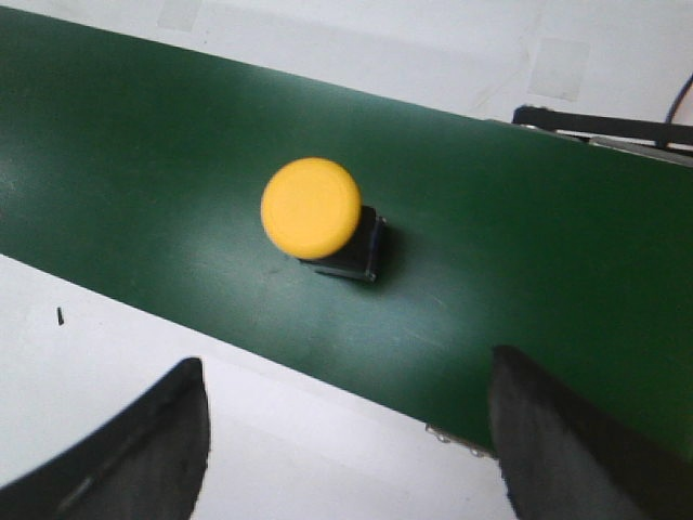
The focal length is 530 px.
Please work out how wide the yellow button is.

To fit around the yellow button, the fingers should spread 3.5cm.

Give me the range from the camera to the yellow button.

From the viewpoint of this photo, the yellow button is 18.1cm away.

